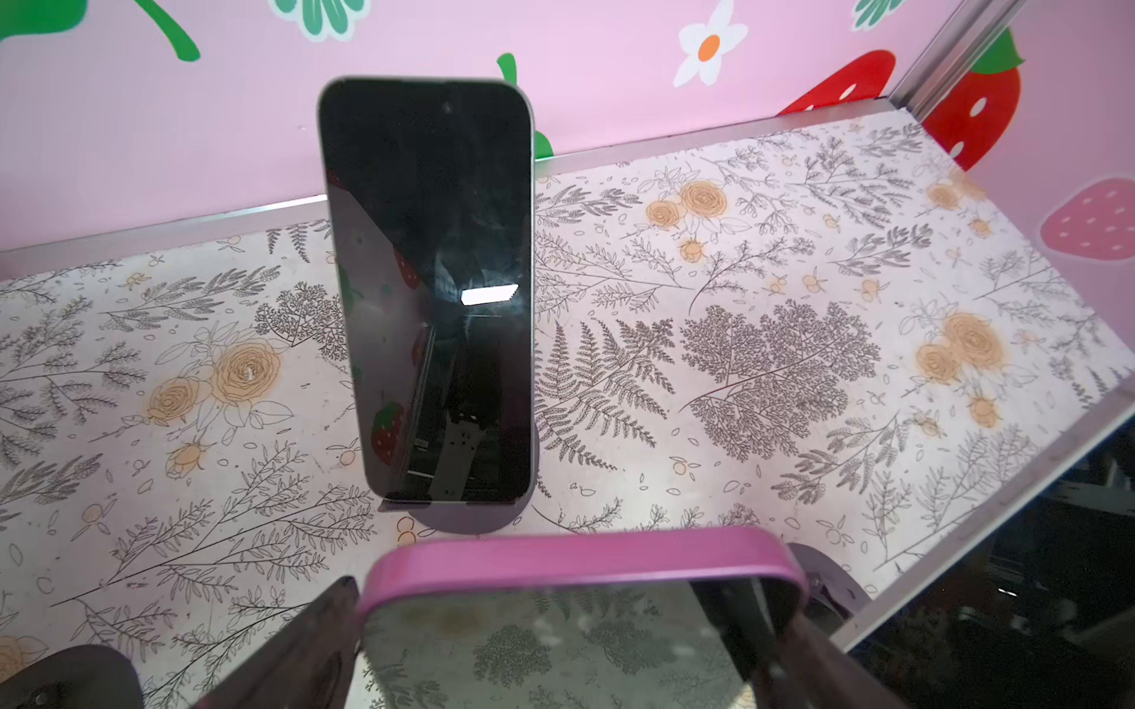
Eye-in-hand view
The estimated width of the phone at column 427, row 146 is 2.7 in.
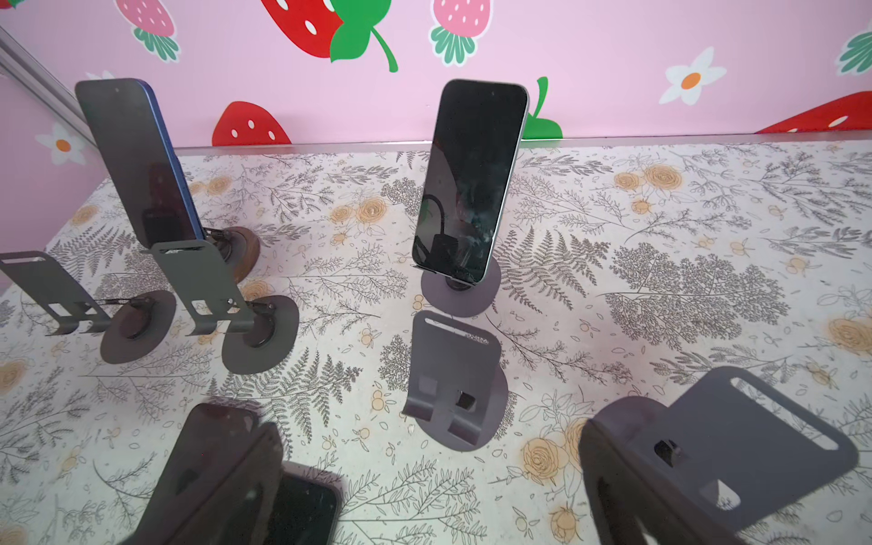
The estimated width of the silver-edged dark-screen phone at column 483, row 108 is 2.7 in.
